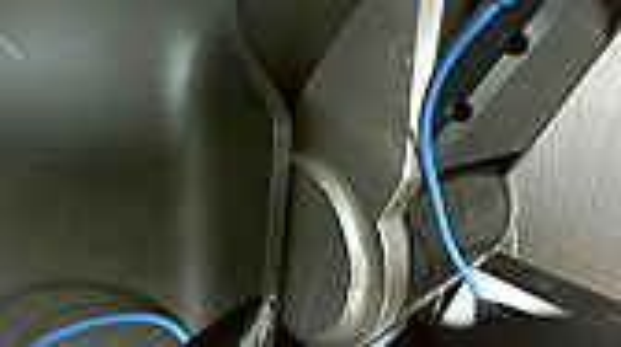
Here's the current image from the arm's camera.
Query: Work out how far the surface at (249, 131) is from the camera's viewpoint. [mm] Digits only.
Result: 161
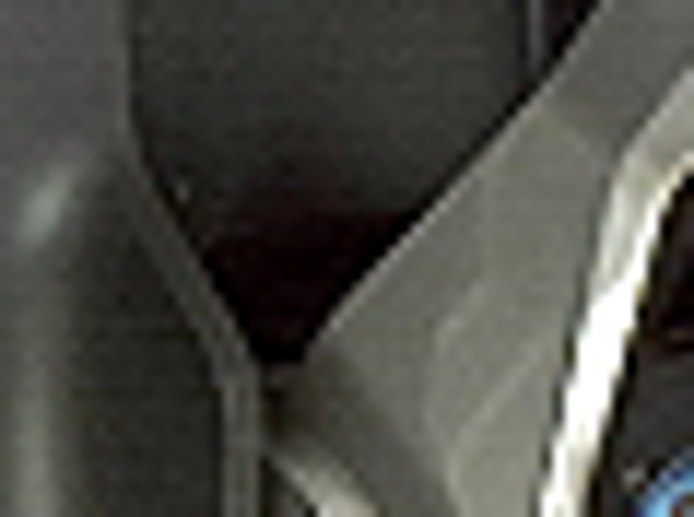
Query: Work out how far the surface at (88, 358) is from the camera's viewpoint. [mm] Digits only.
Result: 235
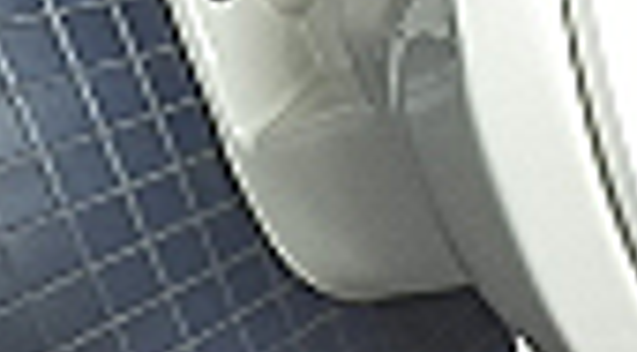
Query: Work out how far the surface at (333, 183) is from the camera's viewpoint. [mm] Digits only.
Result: 598
